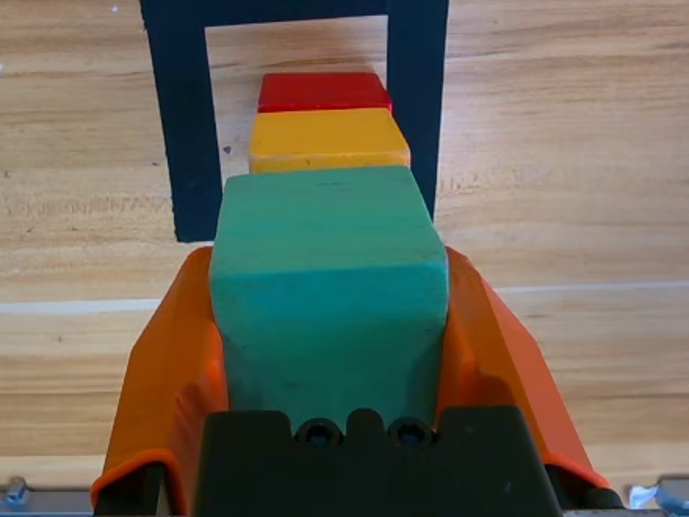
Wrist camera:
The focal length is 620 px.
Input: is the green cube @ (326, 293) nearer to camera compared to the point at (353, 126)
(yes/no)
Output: Yes.
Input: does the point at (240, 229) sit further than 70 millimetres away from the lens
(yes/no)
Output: Yes.
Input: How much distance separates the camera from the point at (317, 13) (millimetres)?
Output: 204
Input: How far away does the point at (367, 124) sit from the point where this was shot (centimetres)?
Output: 16.6
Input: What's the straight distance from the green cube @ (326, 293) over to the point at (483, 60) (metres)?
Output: 0.137
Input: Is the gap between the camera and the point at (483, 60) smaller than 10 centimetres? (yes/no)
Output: No.
